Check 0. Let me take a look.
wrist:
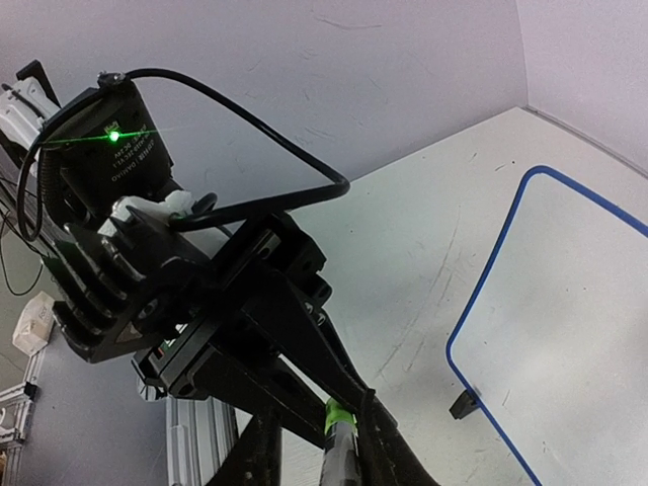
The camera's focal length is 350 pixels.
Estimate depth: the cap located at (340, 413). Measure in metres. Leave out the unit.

0.122

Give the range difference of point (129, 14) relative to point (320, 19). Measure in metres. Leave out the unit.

-0.085

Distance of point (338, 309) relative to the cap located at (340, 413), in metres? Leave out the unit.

0.336

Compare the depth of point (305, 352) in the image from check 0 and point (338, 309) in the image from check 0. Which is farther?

point (338, 309) in the image from check 0

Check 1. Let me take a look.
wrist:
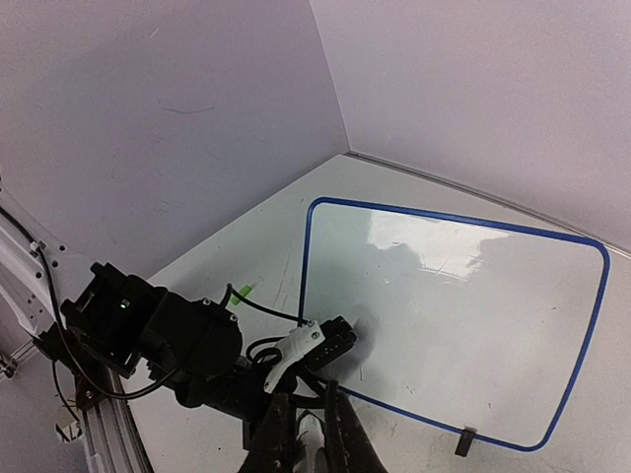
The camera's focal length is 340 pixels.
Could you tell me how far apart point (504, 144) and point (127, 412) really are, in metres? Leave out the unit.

0.785

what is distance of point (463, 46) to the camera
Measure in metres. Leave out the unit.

0.482

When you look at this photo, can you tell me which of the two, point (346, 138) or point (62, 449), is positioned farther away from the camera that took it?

point (346, 138)

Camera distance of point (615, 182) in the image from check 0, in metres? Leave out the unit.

0.409

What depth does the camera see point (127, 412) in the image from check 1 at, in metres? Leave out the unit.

0.431

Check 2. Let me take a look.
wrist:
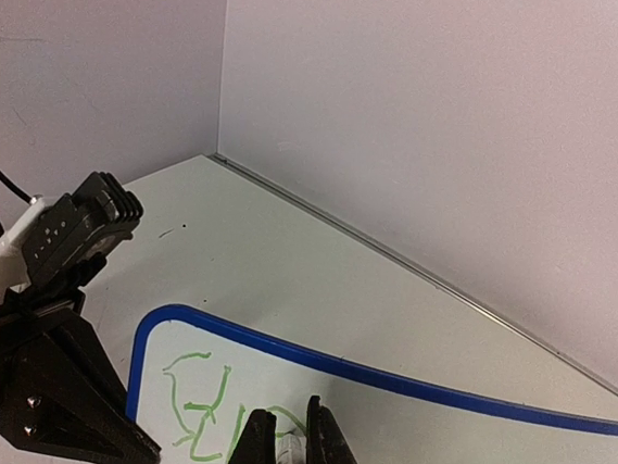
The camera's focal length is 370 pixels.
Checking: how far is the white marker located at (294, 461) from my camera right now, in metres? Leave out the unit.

0.076

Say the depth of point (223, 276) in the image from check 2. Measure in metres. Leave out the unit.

0.437

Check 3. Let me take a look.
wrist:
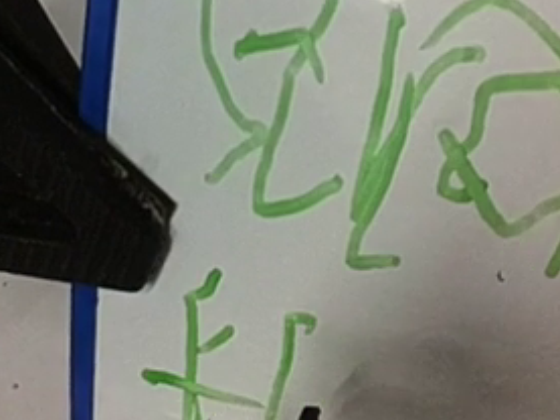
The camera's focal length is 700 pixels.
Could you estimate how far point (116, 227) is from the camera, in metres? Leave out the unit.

0.121

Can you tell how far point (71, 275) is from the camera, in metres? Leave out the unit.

0.127

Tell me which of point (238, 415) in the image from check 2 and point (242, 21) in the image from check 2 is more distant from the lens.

point (242, 21) in the image from check 2

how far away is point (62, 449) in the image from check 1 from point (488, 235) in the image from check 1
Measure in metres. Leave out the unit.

0.668

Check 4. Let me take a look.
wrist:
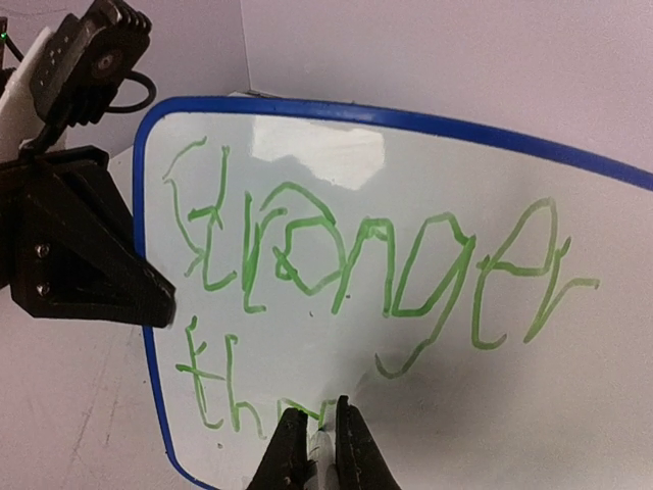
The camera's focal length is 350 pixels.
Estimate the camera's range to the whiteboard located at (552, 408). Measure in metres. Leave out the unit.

0.106

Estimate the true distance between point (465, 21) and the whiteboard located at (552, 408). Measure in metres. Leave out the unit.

0.430

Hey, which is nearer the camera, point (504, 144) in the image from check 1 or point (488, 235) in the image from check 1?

point (488, 235) in the image from check 1

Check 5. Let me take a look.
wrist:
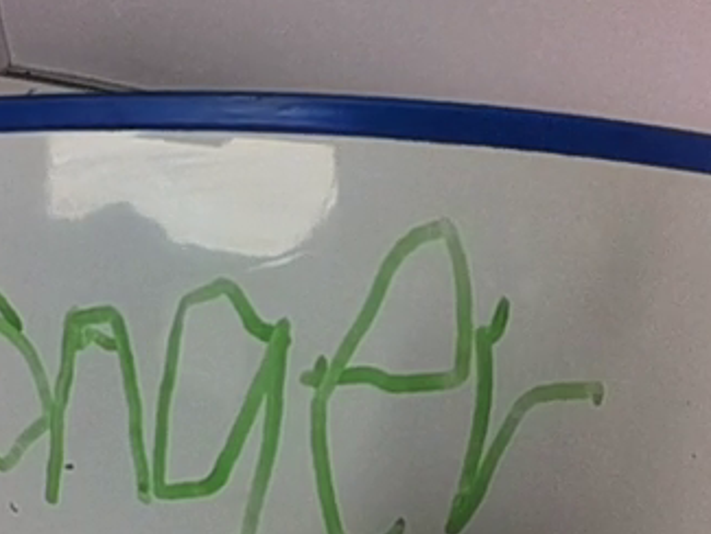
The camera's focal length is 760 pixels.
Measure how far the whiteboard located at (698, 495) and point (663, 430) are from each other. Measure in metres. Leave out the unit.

0.014

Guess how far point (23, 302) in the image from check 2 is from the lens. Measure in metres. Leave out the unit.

0.142

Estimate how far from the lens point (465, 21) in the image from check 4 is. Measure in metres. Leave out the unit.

0.350

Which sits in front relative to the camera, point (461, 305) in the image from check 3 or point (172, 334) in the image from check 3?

point (461, 305) in the image from check 3

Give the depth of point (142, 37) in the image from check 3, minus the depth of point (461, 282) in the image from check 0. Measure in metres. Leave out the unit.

-0.299

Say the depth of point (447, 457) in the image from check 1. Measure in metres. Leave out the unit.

0.286

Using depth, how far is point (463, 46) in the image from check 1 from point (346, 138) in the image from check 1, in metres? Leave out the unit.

0.474

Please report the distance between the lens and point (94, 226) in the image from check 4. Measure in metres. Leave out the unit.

0.123

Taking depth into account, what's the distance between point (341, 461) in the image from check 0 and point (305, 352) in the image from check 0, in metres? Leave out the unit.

0.054

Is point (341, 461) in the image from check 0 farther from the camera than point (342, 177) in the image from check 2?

No

